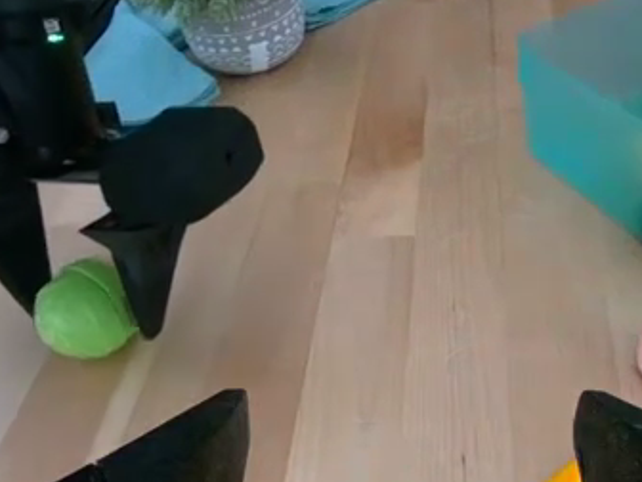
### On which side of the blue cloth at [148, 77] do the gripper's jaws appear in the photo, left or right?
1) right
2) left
1)

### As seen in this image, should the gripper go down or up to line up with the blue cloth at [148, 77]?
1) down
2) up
2)

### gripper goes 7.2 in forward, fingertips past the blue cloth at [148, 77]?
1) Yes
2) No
2)

